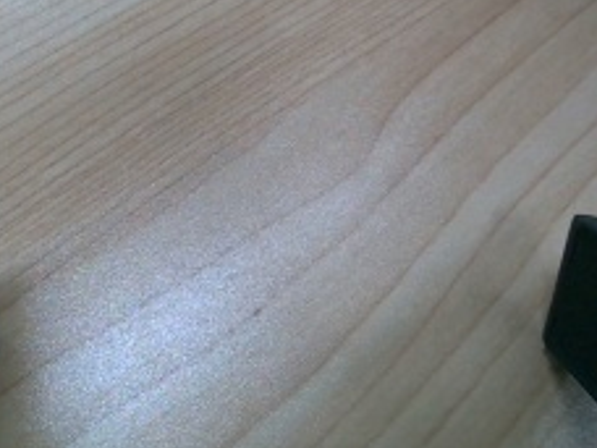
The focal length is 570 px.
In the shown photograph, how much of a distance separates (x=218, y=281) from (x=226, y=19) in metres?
0.062

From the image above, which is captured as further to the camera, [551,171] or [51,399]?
[551,171]

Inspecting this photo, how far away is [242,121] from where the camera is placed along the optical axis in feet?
0.384

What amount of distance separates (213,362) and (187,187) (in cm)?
3.4

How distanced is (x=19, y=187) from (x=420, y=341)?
0.263ft

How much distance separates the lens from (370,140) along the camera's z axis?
0.119 m

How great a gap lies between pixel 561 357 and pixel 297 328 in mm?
45

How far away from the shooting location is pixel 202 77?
0.121 meters

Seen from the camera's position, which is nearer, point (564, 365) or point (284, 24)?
point (564, 365)

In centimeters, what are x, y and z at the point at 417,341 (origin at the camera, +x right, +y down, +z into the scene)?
(2.1, 2.1, 10.2)

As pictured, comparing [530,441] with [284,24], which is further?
[284,24]

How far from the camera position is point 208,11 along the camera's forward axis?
0.421 feet

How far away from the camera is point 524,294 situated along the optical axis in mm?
109

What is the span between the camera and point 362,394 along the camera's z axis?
97 mm

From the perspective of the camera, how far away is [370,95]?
12.4cm

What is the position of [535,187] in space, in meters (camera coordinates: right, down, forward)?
(0.046, -0.007, 0.119)

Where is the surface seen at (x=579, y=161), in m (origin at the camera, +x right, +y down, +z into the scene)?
(0.057, -0.013, 0.123)

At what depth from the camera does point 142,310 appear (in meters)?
0.098

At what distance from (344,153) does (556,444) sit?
6.4 centimetres

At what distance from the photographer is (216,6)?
0.129m

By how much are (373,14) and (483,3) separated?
26 mm
